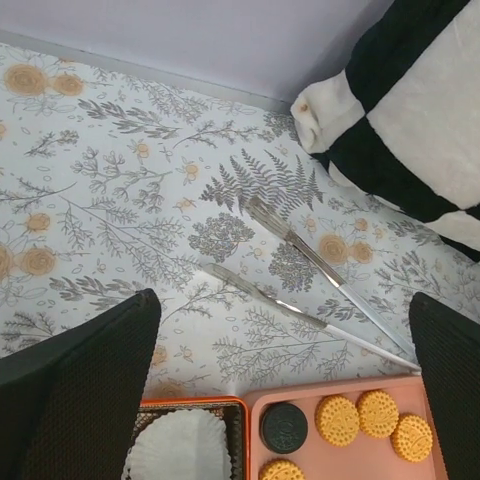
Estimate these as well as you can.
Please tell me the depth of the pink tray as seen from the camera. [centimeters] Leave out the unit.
44.3
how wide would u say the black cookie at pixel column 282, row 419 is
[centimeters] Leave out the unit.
4.7
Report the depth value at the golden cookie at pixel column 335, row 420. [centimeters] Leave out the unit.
43.4
